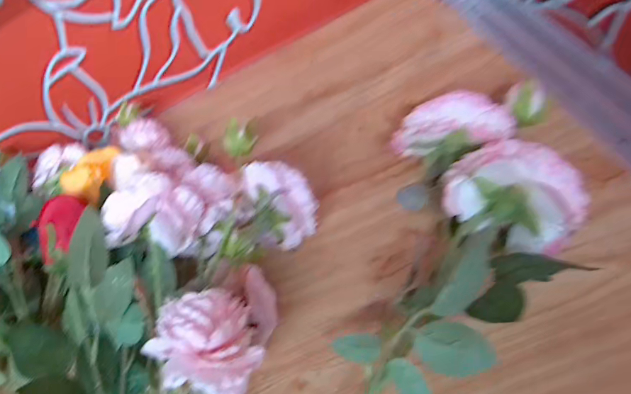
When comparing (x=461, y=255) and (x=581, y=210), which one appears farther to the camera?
(x=581, y=210)

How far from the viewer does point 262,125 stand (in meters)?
0.50

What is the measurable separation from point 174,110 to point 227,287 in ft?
0.89

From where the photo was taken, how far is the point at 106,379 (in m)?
0.33

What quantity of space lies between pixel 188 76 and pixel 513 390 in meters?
0.43

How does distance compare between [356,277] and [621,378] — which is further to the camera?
[356,277]

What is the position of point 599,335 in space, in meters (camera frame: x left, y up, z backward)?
(-0.162, -0.080, -0.351)

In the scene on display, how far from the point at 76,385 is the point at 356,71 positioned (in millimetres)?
383

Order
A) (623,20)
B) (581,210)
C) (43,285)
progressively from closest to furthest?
(581,210), (43,285), (623,20)

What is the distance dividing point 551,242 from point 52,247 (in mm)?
344

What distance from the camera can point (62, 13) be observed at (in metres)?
0.45

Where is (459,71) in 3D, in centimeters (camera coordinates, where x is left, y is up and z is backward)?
(-11.7, 10.4, -48.9)

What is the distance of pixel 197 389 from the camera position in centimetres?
30.0

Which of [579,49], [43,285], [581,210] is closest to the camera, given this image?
[581,210]

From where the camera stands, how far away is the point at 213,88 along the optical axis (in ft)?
1.81

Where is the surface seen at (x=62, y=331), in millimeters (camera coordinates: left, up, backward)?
(209, -106, -354)

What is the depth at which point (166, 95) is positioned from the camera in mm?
560

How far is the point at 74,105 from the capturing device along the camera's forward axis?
1.698ft

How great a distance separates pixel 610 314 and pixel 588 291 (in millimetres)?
16

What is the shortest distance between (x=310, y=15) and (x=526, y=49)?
0.21 m

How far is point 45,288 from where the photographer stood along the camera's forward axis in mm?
392

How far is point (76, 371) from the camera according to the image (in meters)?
0.32

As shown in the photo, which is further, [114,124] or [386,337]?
[114,124]
